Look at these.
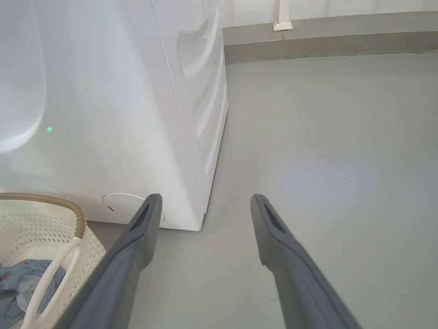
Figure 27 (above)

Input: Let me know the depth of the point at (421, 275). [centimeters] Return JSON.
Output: {"value_cm": 31.3}
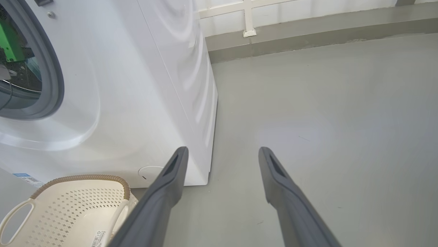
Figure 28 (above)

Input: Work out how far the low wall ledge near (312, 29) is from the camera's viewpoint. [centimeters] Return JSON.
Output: {"value_cm": 82.6}
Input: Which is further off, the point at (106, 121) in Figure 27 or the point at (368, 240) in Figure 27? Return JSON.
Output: {"value": "point at (368, 240) in Figure 27"}
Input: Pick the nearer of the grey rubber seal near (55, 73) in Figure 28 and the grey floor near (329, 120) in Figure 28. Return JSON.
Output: {"value": "grey rubber seal"}
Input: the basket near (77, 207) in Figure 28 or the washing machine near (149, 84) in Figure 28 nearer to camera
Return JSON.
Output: {"value": "washing machine"}
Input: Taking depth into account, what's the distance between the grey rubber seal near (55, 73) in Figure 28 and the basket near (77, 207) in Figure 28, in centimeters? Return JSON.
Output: {"value_cm": 38.5}
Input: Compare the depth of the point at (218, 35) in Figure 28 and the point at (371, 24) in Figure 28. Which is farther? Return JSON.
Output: {"value": "point at (218, 35) in Figure 28"}
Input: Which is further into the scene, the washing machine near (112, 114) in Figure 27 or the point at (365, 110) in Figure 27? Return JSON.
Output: {"value": "point at (365, 110) in Figure 27"}
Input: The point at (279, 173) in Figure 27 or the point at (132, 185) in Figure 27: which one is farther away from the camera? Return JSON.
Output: {"value": "point at (279, 173) in Figure 27"}
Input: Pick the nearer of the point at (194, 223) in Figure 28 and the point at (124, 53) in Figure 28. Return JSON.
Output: {"value": "point at (124, 53) in Figure 28"}
